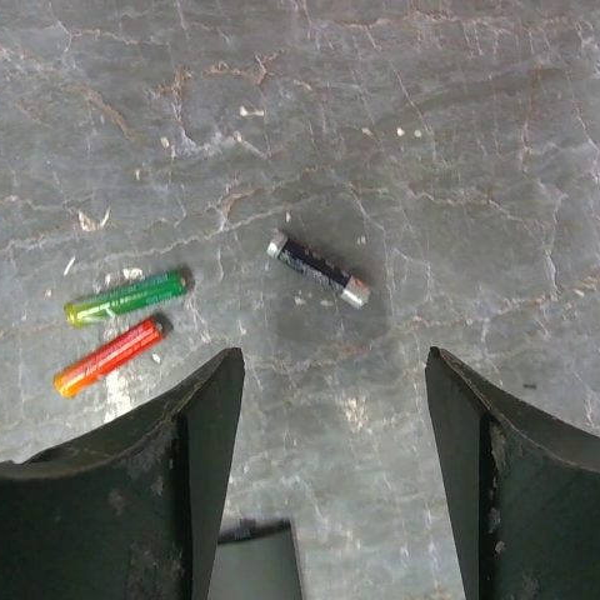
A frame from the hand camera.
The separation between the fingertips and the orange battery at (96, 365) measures 9.3 centimeters.
